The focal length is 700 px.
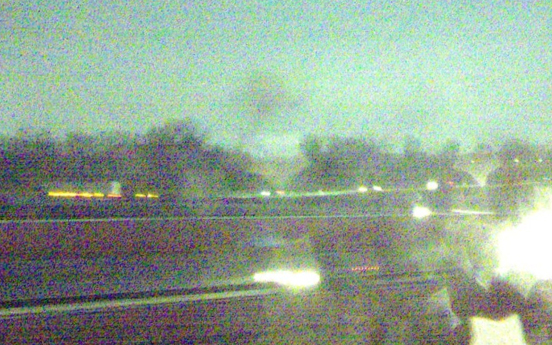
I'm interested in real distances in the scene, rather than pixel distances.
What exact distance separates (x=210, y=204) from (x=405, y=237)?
132 centimetres

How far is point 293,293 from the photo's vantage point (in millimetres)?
22273

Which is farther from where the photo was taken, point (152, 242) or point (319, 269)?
point (319, 269)

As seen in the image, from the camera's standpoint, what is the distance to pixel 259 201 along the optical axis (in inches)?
157

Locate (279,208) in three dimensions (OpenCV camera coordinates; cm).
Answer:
(3, 20, 412)

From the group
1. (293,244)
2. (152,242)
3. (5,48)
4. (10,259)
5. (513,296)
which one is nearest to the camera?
(10,259)

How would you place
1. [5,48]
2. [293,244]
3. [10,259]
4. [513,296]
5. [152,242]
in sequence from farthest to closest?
[5,48] → [513,296] → [293,244] → [152,242] → [10,259]

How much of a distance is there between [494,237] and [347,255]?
1248 millimetres

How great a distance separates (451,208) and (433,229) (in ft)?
0.83

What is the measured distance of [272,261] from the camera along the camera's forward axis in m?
4.16

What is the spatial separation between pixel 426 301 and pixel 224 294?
7265 mm

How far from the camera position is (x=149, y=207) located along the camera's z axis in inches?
151

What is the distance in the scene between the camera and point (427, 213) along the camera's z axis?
4518mm

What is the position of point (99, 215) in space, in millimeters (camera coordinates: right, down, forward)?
(-890, 209, 3696)

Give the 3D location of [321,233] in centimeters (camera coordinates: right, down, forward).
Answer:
(28, 36, 424)

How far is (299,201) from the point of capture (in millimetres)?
4115

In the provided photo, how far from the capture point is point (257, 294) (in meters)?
21.4

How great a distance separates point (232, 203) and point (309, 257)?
74cm

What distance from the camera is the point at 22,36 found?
9.00 metres

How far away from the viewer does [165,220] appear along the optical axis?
385cm

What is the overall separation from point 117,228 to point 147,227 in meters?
0.17

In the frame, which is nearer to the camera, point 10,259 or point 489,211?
point 10,259

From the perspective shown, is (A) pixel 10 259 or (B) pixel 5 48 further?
(B) pixel 5 48
